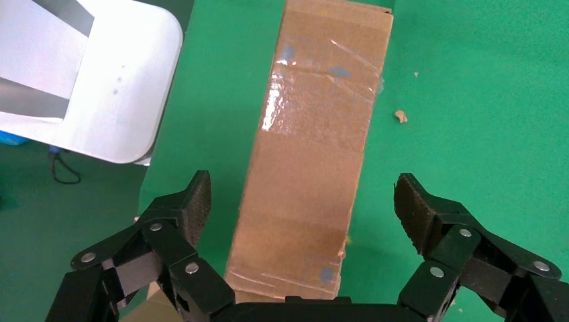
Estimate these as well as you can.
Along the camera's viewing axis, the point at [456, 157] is 35.0cm out.
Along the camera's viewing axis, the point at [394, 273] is 35.3cm out.
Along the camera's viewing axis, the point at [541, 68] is 34.4cm out.
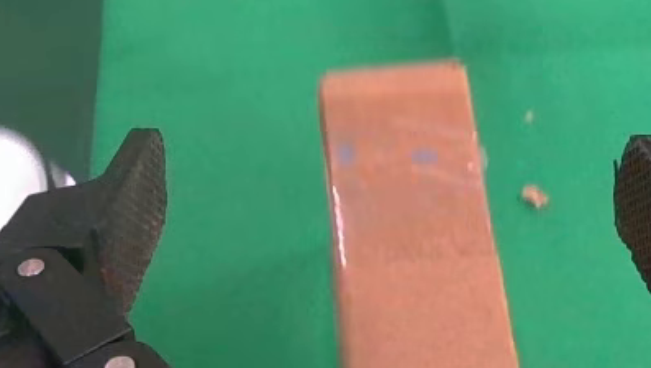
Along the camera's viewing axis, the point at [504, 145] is 48.0cm out.
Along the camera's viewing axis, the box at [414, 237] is 23.0cm out.
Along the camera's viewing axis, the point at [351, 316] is 22.4cm out.
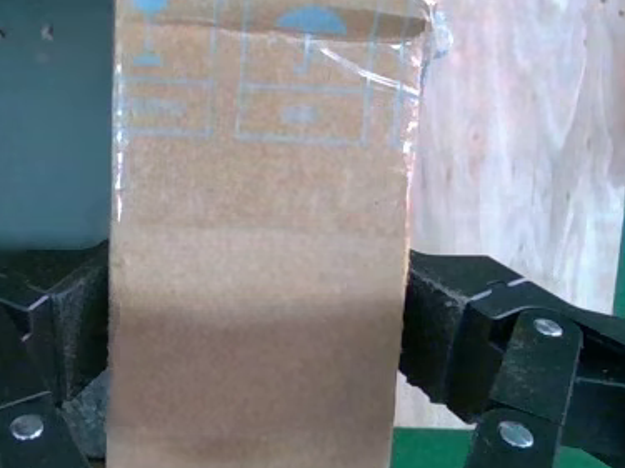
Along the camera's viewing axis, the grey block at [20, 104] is 44.2cm out.
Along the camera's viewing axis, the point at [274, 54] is 11.9cm out.
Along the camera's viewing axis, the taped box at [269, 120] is 12.1cm out.
